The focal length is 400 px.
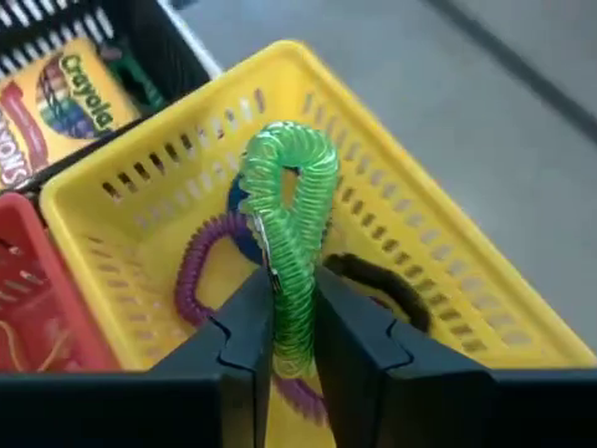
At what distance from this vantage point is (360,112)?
0.145 metres

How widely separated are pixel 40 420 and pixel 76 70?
0.198 m

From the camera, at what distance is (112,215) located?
0.507 feet

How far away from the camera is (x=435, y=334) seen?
166mm

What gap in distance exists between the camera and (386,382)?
0.203 ft

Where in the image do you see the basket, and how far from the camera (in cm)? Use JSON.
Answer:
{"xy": [460, 266], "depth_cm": 14.2}

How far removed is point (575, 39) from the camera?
1.543 ft

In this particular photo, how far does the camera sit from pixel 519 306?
0.129 metres

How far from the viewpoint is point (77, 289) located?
128 millimetres

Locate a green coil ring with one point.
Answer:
[287,224]

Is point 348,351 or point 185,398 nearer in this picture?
point 185,398

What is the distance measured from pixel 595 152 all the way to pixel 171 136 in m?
0.427

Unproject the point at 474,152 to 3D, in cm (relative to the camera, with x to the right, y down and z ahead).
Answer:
(17.1, -7.0, 41.4)

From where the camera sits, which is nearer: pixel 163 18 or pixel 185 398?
pixel 185 398

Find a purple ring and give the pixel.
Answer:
(198, 263)

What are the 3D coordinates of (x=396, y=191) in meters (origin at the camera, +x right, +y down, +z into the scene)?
(0.035, -0.012, 0.149)

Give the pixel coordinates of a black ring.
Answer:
(387,276)

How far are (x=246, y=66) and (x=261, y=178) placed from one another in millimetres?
72

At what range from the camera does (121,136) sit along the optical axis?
14.4cm

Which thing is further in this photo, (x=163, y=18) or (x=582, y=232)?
(x=582, y=232)

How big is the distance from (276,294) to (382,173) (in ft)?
0.240
